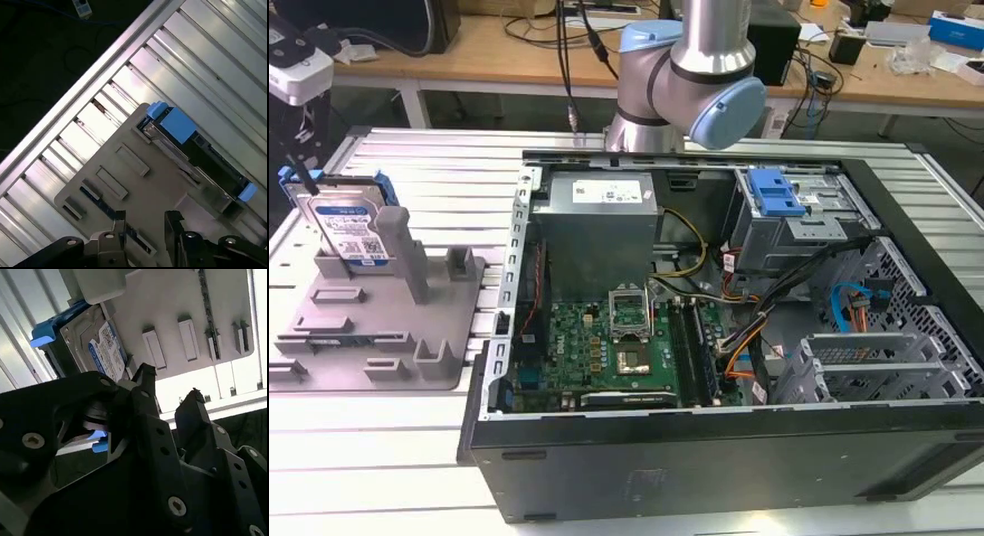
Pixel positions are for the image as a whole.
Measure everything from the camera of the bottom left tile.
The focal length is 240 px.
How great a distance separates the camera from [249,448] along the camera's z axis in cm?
11.1

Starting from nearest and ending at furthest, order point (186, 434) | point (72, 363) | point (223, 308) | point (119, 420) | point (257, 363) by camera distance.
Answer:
1. point (119, 420)
2. point (186, 434)
3. point (72, 363)
4. point (223, 308)
5. point (257, 363)

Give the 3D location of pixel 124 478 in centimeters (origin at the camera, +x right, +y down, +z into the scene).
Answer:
(-0.3, 2.4, 7.5)

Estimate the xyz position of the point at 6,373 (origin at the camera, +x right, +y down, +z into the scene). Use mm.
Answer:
(-192, -45, 375)

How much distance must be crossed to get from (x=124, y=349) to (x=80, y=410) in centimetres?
23.6

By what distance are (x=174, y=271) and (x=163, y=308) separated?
0.139 feet

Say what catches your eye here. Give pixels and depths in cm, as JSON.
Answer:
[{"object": "disk", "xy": [92, 344], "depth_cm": 21.7}]

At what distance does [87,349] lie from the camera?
0.20m

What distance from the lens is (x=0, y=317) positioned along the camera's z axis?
330 millimetres

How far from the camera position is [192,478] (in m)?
0.08

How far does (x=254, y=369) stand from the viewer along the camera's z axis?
13.00 inches

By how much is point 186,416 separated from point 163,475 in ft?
0.26

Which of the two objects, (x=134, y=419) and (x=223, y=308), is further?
(x=223, y=308)

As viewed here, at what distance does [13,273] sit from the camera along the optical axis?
11.76 inches

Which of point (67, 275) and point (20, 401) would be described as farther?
point (67, 275)

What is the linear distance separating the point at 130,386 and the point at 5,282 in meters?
0.28

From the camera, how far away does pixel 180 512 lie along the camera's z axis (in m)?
0.06

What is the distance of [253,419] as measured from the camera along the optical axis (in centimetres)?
134.1
